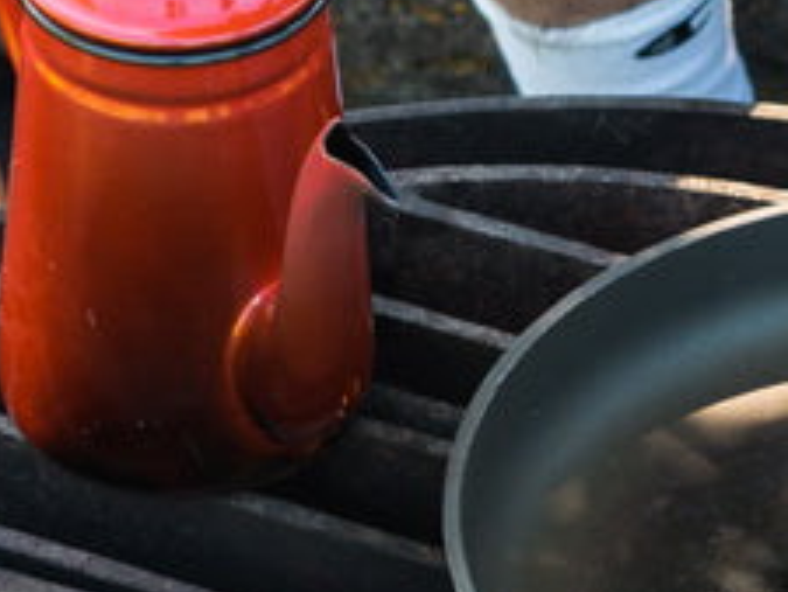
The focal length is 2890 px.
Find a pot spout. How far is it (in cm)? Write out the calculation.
Pixel: (313, 299)
Endpoints: (285, 446), (348, 127)
Apparent size = √((348 − 285)² + (446 − 127)²) = 325 px
Actual size ≈ 10.4 cm
Depth = focal length × actual size ÷ apparent size = 2890 × 10.4 ÷ 325 = 92.5 cm
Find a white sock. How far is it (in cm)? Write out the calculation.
Pixel: (632, 43)
Endpoints: (502, 50), (733, 40)
Apparent size = √((733 − 502)² + (50 − 40)²) = 231 px
Actual size ≈ 10.1 cm
Depth = focal length × actual size ÷ apparent size = 2890 × 10.1 ÷ 231 = 126.4 cm
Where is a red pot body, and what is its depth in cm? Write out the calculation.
Pixel: (148, 246)
Endpoints: (106, 474), (183, 57)
Apparent size = √((183 − 106)² + (474 − 57)²) = 424 px
Actual size ≈ 13.5 cm
Depth = focal length × actual size ÷ apparent size = 2890 × 13.5 ÷ 424 = 92.0 cm
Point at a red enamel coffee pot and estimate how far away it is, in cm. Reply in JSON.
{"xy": [180, 169], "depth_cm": 89.9}
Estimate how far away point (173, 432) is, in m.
0.96
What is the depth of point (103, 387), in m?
0.95
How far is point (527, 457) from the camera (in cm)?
95.3
